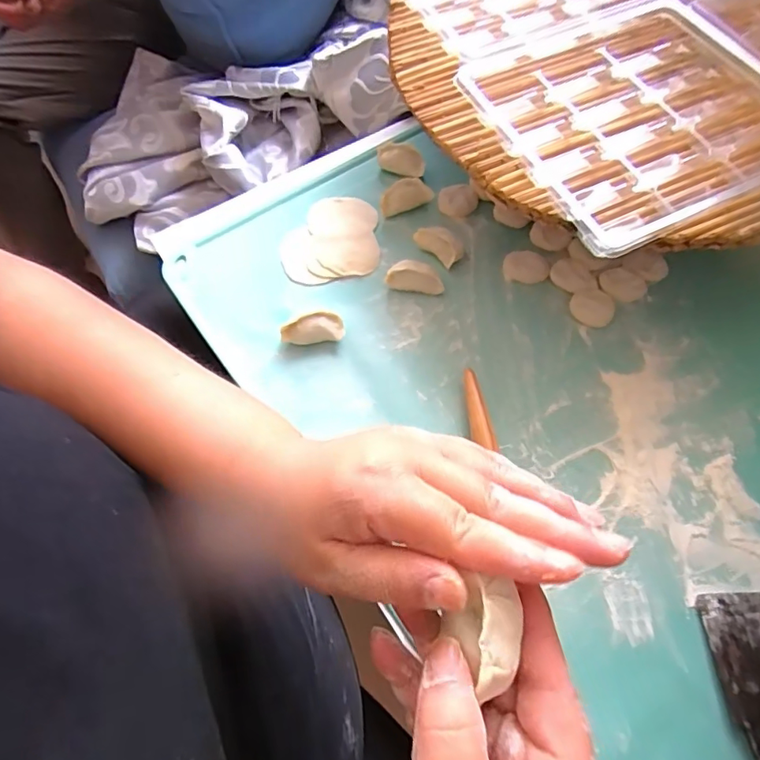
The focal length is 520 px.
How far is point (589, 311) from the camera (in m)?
0.47
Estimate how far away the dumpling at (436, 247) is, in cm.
49.0
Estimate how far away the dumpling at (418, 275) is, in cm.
47.3
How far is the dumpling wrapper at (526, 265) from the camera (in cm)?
48.8
